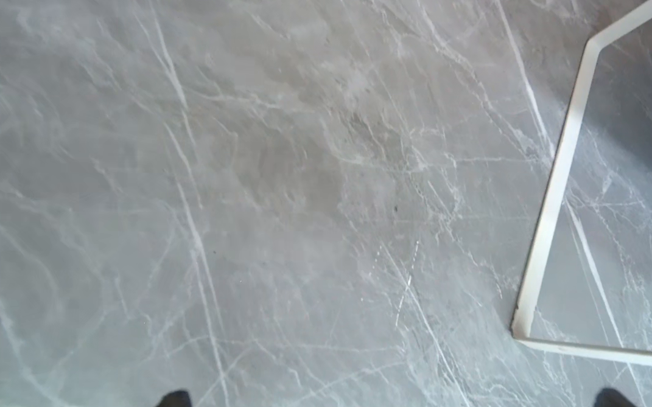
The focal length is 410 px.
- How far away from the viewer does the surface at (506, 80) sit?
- 23.9cm
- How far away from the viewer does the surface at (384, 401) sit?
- 19.5cm
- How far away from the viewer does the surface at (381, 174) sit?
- 21.0cm
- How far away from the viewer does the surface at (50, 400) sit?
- 16.8cm
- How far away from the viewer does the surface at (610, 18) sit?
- 27.3cm
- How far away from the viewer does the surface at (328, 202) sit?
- 20.1cm
